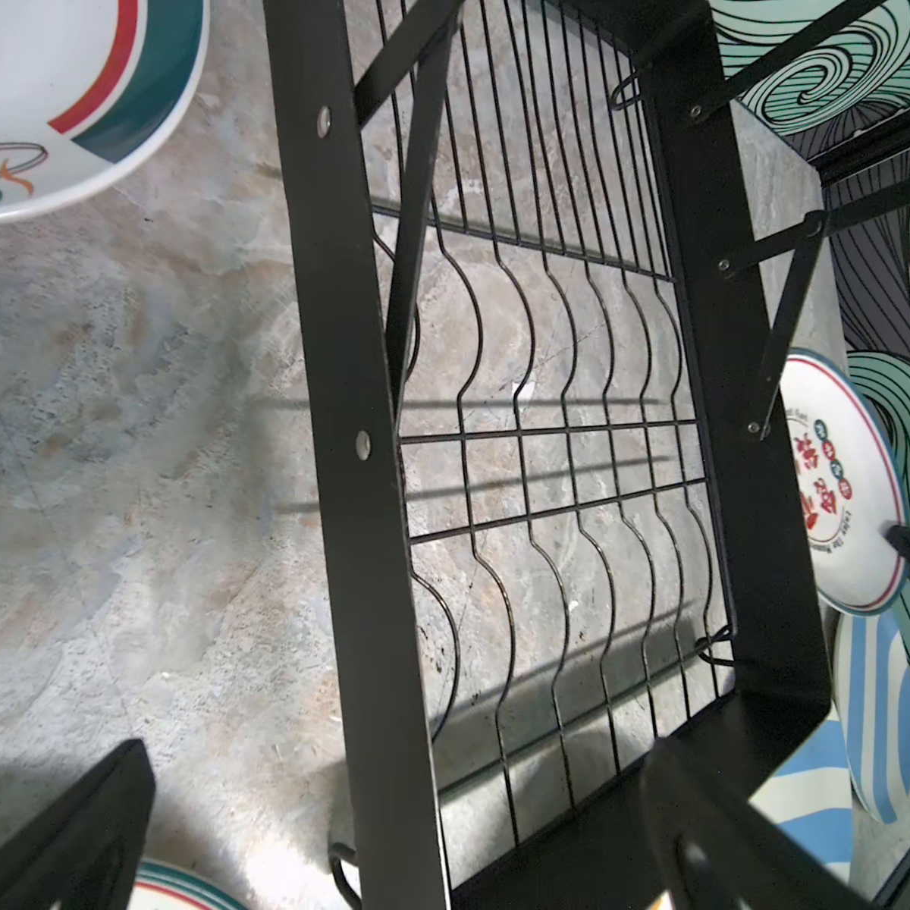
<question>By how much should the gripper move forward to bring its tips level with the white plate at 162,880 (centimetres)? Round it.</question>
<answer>~2cm</answer>
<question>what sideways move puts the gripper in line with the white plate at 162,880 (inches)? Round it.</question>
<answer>Left: 3in</answer>
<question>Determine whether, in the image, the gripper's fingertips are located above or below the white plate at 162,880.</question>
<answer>Above</answer>
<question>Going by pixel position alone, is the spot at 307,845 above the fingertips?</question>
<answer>No</answer>
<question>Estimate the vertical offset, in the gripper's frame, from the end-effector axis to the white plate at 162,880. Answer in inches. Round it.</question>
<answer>Down: 3in</answer>
